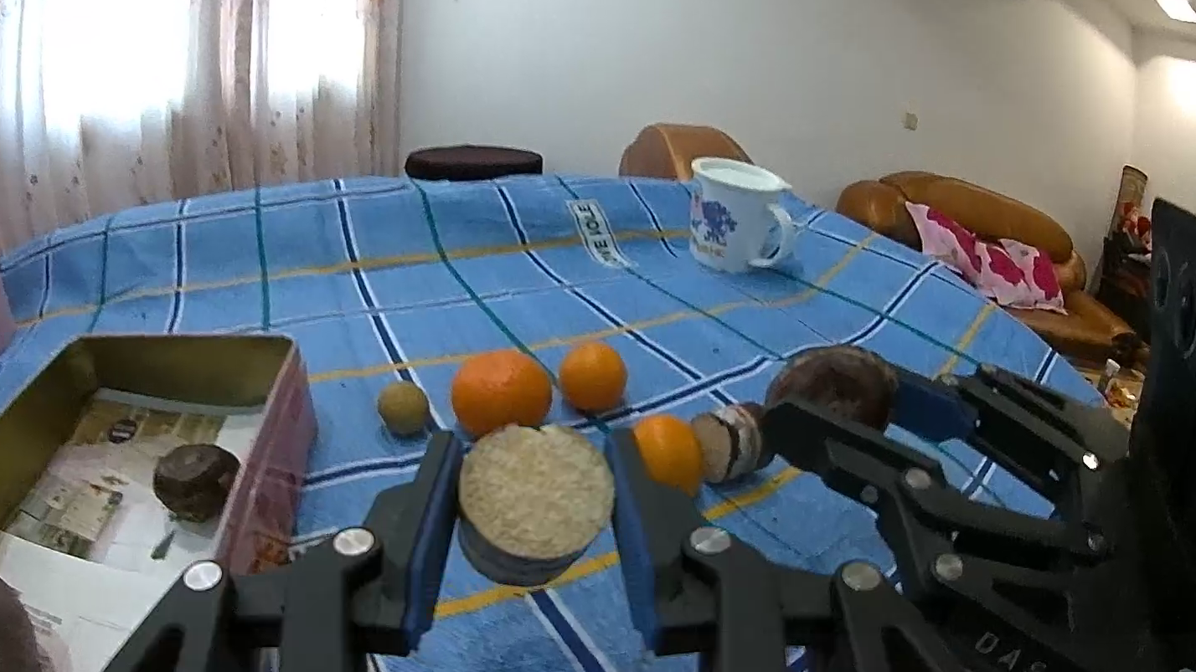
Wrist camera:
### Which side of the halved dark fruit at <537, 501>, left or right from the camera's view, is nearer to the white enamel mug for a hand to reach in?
Right

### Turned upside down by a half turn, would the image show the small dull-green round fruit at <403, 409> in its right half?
Yes

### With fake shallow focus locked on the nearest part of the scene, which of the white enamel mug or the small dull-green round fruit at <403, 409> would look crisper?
The small dull-green round fruit

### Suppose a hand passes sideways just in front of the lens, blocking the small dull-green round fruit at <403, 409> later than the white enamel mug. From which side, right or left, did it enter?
Right

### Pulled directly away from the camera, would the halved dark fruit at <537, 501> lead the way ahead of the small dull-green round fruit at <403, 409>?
No

